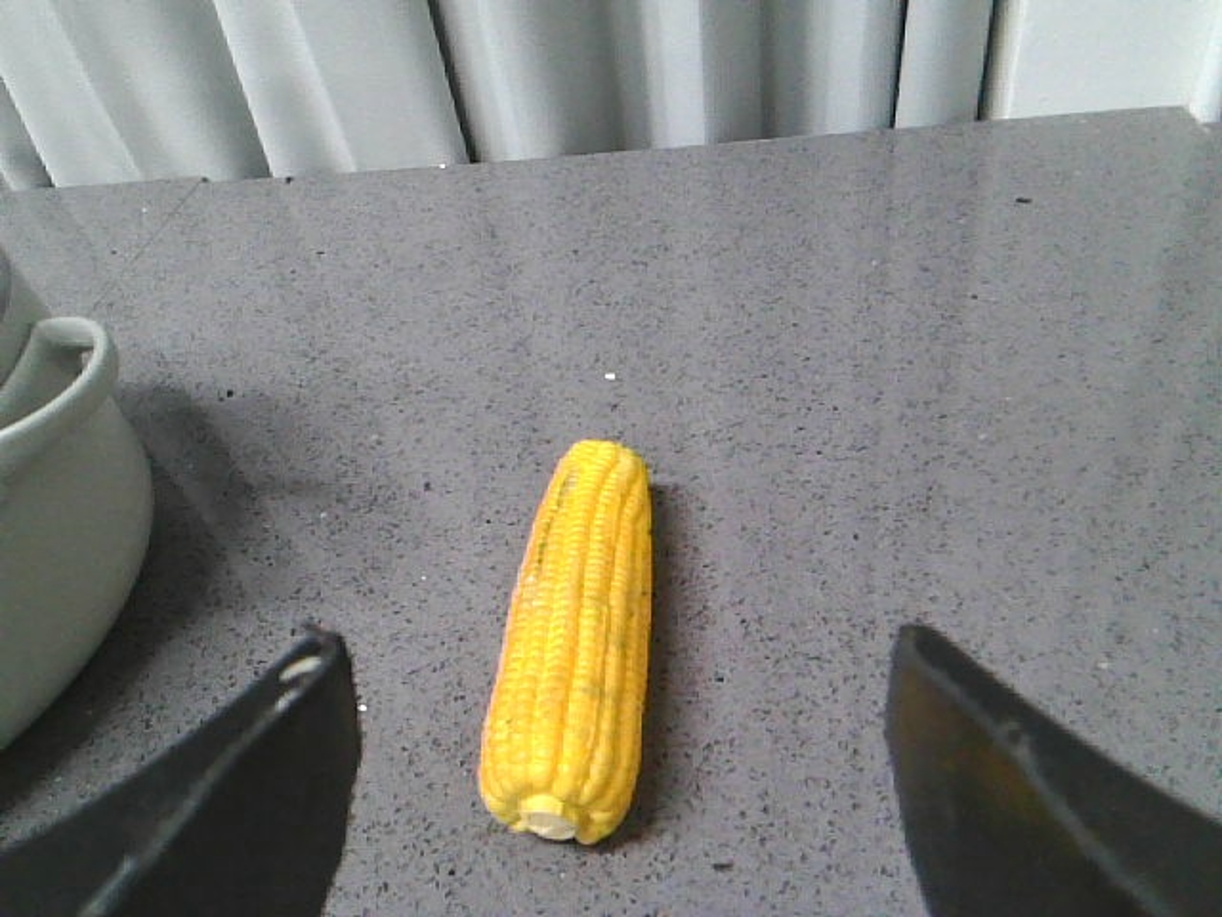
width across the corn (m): 0.05
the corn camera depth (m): 0.30
